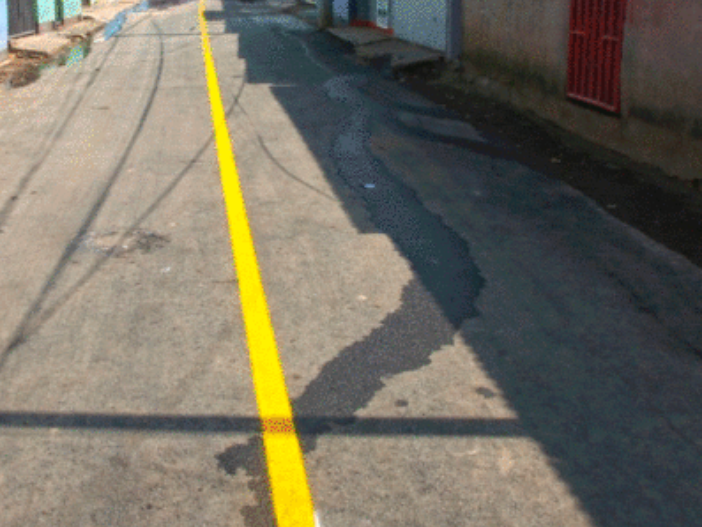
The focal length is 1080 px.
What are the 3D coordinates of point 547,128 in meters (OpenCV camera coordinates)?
(2.09, -1.46, 11.80)

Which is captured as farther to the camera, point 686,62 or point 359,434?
point 686,62

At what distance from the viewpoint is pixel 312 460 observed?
13.2ft

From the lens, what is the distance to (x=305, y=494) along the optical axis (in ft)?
12.4

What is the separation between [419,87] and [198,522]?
1225 centimetres

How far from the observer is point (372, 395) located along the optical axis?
15.2 ft

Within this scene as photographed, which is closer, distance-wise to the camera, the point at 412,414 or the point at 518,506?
the point at 518,506

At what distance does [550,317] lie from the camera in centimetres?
567

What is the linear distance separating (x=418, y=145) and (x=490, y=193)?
2118mm

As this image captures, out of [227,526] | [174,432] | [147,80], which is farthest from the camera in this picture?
[147,80]

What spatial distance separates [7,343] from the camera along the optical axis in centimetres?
513

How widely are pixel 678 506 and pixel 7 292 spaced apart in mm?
3734

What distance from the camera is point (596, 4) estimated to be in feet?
35.5

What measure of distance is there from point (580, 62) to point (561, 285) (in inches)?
222

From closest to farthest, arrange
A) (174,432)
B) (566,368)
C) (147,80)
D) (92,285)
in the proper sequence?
(174,432) → (566,368) → (92,285) → (147,80)

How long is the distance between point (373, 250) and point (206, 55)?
13.3 meters

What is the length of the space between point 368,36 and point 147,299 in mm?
17122

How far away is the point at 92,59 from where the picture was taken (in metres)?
19.0

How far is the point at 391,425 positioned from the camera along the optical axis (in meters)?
4.35

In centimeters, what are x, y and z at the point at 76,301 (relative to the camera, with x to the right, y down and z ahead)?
(-149, 21, 579)

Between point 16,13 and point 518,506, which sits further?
point 16,13

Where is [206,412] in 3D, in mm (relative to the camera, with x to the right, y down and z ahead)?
(-595, 611, 4409)

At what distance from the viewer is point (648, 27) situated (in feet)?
31.4
